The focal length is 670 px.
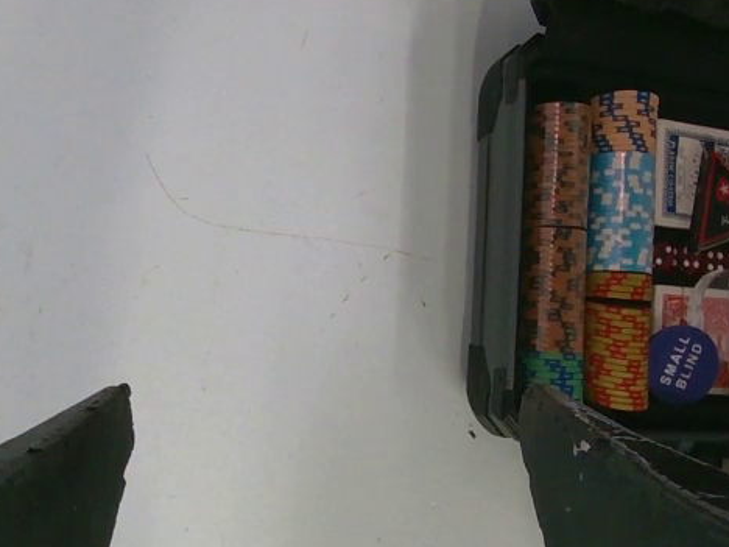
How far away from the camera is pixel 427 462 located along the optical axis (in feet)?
1.246

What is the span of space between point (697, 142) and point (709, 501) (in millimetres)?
398

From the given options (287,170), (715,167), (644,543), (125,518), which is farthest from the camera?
(715,167)

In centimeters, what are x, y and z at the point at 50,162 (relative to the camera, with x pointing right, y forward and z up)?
(-15.5, 32.6, 5.5)

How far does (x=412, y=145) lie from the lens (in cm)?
39.2

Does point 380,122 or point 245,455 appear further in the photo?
point 380,122

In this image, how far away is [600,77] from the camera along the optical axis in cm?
38.7

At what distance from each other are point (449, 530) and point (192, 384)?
0.170 metres

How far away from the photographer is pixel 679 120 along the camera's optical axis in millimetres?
424

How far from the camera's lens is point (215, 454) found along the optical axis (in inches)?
13.42

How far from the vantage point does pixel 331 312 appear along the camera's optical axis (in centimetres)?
36.8

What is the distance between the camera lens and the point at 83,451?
11.5cm

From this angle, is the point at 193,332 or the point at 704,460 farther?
the point at 704,460

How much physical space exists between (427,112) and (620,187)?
0.117 meters

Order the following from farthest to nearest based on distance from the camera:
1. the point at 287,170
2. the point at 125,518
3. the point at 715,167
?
1. the point at 715,167
2. the point at 287,170
3. the point at 125,518

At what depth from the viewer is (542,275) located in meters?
0.367

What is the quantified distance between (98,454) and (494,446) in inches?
12.14

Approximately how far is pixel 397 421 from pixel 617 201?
17.4 centimetres

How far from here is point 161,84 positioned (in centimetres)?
34.8

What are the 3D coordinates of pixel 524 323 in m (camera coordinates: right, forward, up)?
(0.086, 0.366, -0.027)

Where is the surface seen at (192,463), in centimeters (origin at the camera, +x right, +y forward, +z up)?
(-8.9, 33.7, -9.8)

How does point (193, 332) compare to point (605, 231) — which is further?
point (605, 231)

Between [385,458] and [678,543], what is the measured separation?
30.0 centimetres
